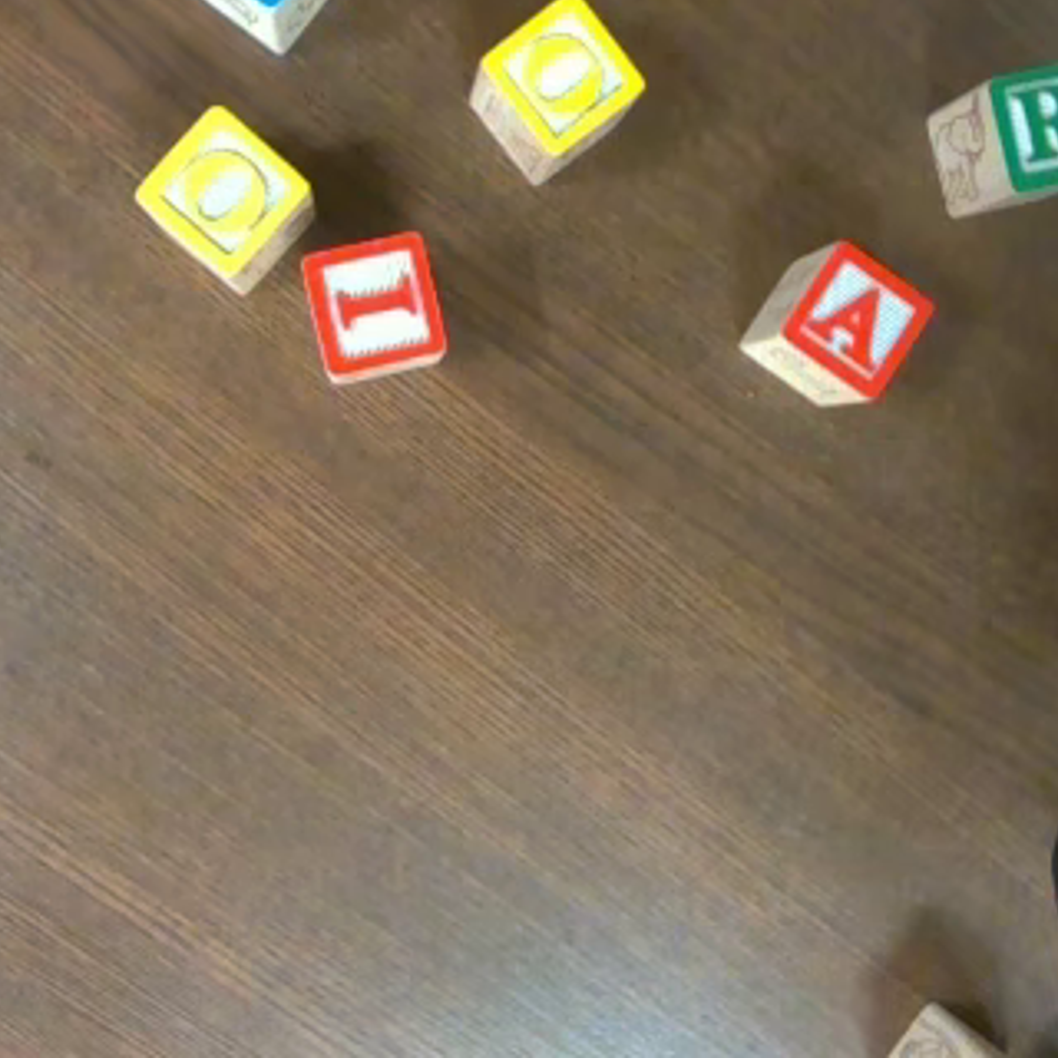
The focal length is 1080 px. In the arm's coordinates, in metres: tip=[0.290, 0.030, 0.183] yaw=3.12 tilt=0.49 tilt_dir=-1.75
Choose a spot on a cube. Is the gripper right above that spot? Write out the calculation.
Cube: pixel (563, 84)
Spot straight below the gripper: (399, 606)
Offset right in the picture ~ 0.037 m
Offset up in the picture ~ 0.131 m
Picture right, in the arm's axes = (cos(yaw), sin(yaw)) = (cos(3.12), sin(3.12)) = (-1.000, 0.022)
Picture up, in the arm's axes = (-sin(yaw), cos(yaw)) = (-0.022, -1.000)
Move = offset right * picture right + offset up * picture up = 0.037 * (-1.000, 0.022) + 0.131 * (-0.022, -1.000) = (-0.040, -0.130) m
New position = tip + move = (0.290, 0.030) + (-0.040, -0.130) = (0.250, -0.100) m
Distance to move = sqrt((-0.040)**2 + (-0.130)**2) = 0.136 m
Lined up (within 0.02 m)? 0.136 >= 0.02, so no
